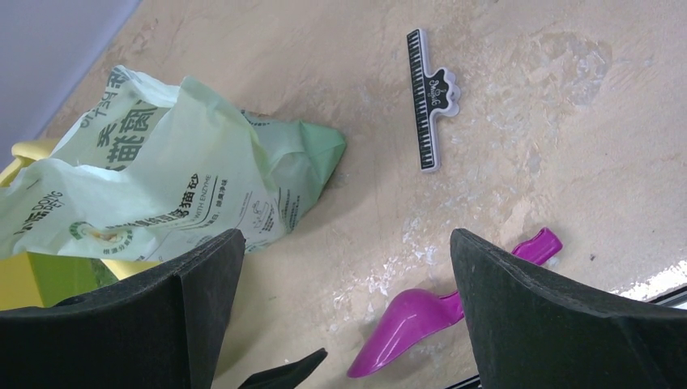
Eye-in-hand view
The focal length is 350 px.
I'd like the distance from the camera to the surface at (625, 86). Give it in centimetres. 29.5 cm
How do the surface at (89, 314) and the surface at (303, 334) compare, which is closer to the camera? The surface at (89, 314)
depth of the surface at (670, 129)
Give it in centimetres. 28.2 cm
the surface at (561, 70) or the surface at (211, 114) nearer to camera The surface at (211, 114)
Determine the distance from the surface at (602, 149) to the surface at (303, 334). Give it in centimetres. 36.3 cm
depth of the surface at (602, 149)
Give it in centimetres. 30.1 cm
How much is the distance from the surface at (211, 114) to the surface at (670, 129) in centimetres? 35.3 cm
